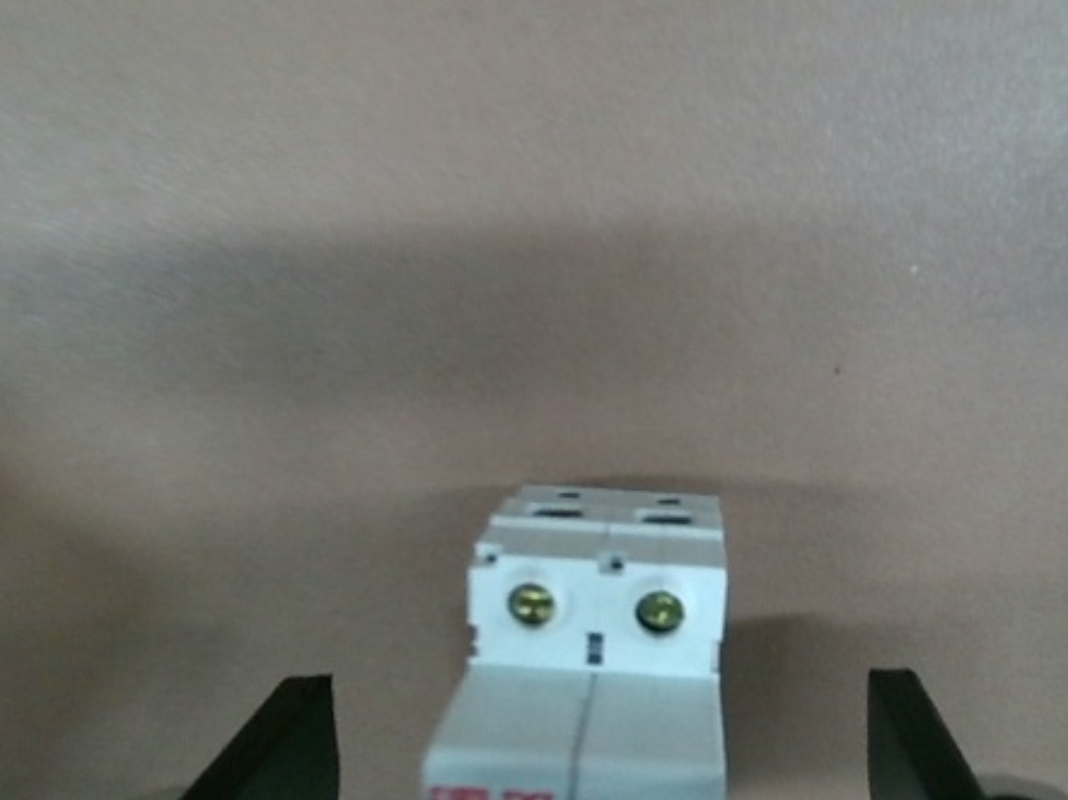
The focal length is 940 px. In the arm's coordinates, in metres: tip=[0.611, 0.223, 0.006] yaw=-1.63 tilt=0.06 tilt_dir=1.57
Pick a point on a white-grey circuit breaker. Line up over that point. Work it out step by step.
White-grey circuit breaker: at (573, 789)
Spot straight below the gripper: (601, 692)
Error right in the picture ~ 0.002 m
Error up in the picture ~ 0.014 m, ignoring height (the point only appears below the landing spot because of the viewpoint)
Picture right, in the arm's axes = (cos(yaw), sin(yaw)) = (cos(-1.63), sin(-1.63)) = (-0.059, -0.998)
Picture up, in the arm's axes = (-sin(yaw), cos(yaw)) = (0.998, -0.059)
Move = error right * picture right + error up * picture up = 0.002 * (-0.059, -0.998) + 0.014 * (0.998, -0.059) = (0.014, -0.003) m
Goal = tip + move = (0.611, 0.223) + (0.014, -0.003) = (0.625, 0.220) m
Distance to move = sqrt(0.014**2 + (-0.003)**2) = 0.014 m
Lined up already (within 0.02 m)? 0.014 < 0.02, so yes
